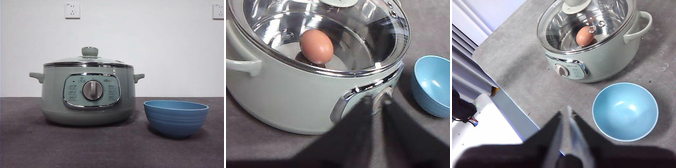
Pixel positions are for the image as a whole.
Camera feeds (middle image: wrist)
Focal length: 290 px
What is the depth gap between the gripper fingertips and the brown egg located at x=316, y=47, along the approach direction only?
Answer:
26.3 centimeters
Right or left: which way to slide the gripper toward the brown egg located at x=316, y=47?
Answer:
Left
